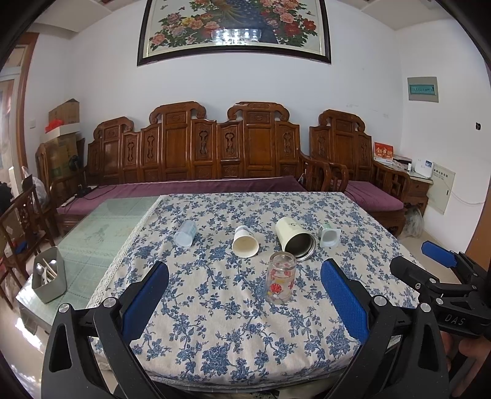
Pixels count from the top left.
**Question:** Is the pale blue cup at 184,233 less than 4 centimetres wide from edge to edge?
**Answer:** nope

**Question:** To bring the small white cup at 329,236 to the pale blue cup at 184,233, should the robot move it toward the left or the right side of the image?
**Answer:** left

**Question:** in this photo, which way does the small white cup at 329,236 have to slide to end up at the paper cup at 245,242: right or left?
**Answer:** left

